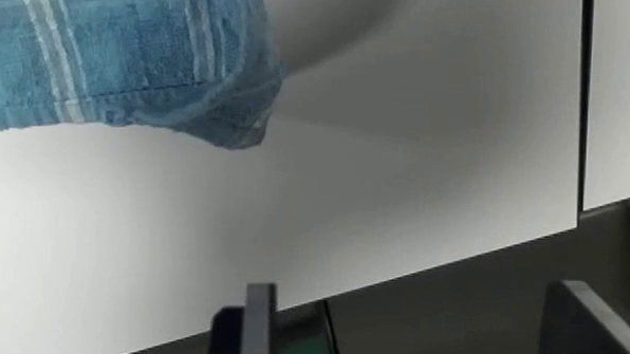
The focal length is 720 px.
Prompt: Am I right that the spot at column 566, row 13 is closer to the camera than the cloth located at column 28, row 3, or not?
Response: No.

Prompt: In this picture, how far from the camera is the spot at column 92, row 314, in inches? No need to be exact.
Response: Close to 15 in.

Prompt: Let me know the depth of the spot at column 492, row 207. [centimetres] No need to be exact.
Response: I'd say 39 cm.

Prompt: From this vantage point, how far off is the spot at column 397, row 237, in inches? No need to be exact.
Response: Its depth is about 15 in.

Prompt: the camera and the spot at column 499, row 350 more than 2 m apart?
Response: No.

